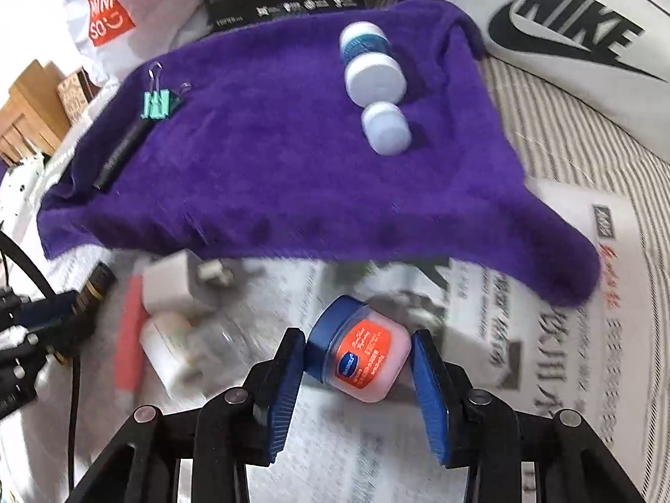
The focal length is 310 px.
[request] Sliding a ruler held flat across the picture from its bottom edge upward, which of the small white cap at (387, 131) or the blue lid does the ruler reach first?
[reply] The blue lid
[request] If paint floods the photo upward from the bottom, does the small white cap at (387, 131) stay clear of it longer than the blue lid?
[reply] Yes
